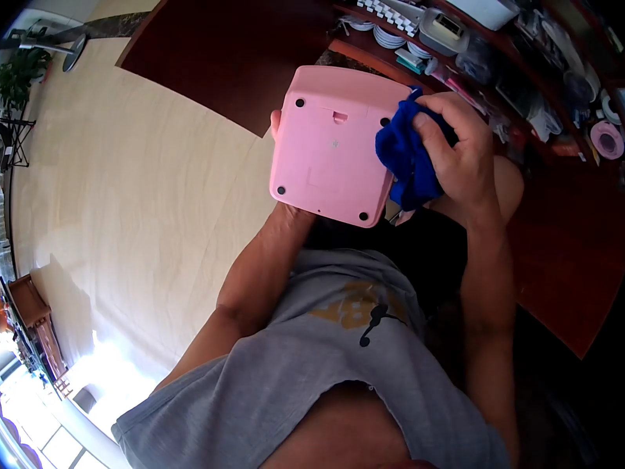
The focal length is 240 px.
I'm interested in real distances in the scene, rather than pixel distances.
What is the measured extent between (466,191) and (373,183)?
0.101 m

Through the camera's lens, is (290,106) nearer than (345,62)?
Yes

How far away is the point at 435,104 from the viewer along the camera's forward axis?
7.33 inches

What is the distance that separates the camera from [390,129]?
0.680 ft

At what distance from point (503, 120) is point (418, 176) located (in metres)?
0.739

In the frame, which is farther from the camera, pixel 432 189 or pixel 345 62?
pixel 345 62

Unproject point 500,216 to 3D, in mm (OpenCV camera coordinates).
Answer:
(216, -23, 215)

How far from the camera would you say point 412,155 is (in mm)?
214

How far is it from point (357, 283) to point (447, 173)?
0.218m

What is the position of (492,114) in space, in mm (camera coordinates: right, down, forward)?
(615, -417, 575)

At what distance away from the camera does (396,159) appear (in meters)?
0.223

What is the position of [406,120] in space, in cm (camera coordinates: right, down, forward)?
(8.9, -11.0, 19.9)

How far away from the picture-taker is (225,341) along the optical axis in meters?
0.272

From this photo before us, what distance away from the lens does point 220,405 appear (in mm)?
156

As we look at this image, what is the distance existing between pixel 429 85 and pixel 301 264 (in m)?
0.745

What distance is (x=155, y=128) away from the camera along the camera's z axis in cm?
84.7

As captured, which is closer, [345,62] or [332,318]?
[332,318]

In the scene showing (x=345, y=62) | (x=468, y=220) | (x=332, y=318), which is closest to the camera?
(x=468, y=220)

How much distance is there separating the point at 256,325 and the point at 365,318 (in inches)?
6.69

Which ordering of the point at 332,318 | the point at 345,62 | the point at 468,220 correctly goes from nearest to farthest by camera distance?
the point at 468,220
the point at 332,318
the point at 345,62

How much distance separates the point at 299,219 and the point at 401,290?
8.67 inches

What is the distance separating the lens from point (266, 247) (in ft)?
1.088

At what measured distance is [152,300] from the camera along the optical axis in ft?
3.391
